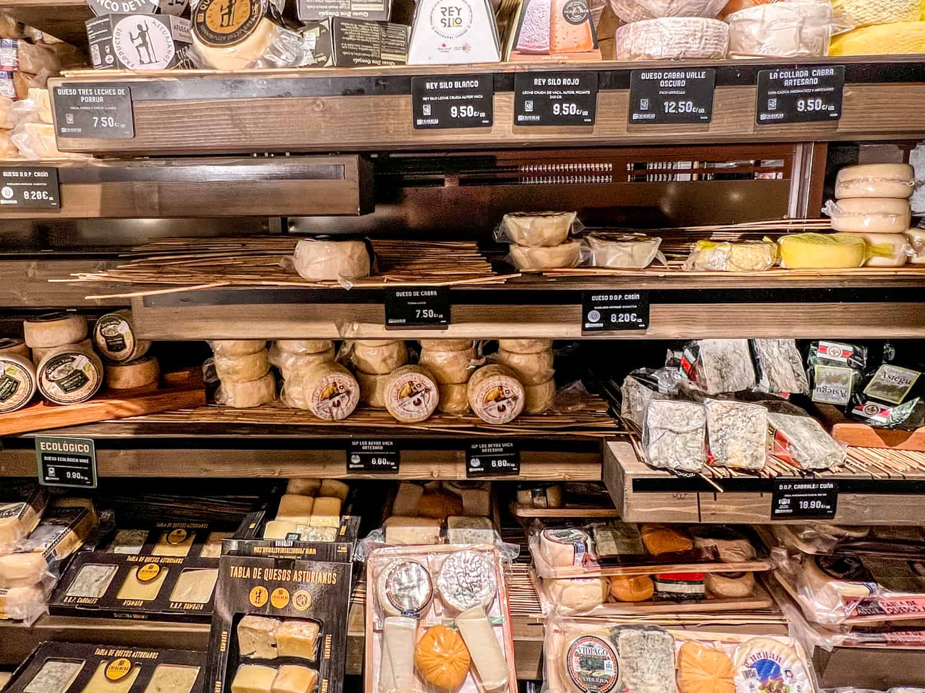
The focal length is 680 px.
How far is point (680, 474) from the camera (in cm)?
82.9
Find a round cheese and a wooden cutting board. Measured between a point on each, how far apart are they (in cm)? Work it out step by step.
Round cheese: at (870, 215), depth: about 82.0 cm
Wooden cutting board: at (81, 413), depth: about 94.4 cm
Offset in the image plane: about 105.2 cm
Depth offset = 94.4 - 82.0 = 12.4 cm
Total distance = sqrt(offset in the image plane^2 + depth offset^2) = sqrt(105.2^2 + 12.4^2) = 105.9 cm
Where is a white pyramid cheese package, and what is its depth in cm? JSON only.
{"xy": [453, 29], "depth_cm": 76.8}
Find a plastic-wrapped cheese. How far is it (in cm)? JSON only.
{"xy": [671, 40], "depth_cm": 72.8}
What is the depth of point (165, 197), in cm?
81.1
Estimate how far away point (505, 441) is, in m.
0.912
